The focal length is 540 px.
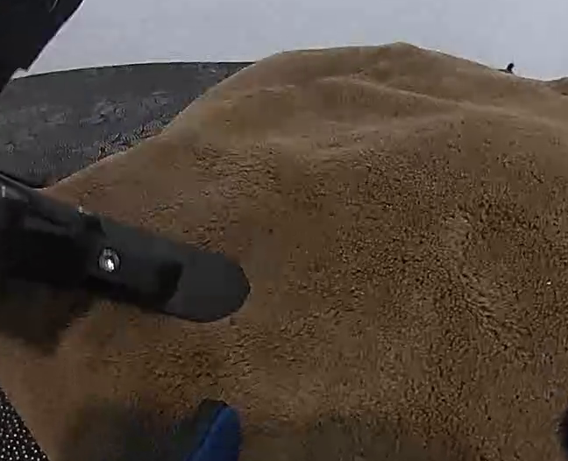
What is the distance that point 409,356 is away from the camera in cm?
10.9

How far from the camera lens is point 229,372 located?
0.12 m

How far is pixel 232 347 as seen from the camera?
0.409 ft

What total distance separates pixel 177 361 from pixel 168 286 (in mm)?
19

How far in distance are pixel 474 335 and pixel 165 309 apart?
7.4cm

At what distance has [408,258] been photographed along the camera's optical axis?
12.3 centimetres

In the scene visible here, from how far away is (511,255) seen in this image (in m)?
0.12

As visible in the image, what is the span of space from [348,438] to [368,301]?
0.03 meters

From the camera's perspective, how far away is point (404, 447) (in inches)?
3.86

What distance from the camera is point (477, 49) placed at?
2.061ft

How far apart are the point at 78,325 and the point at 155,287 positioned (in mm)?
28

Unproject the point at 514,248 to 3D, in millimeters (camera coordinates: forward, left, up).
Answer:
(117, -53, -4)

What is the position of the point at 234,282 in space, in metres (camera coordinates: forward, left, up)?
(0.132, 0.012, -0.013)

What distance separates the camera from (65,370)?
13.4 cm

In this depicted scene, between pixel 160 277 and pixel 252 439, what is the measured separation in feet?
0.15

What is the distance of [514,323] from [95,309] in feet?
0.34

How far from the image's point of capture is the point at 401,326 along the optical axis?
4.48 inches

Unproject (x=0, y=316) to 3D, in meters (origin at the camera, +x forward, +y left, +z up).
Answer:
(0.142, 0.086, -0.024)
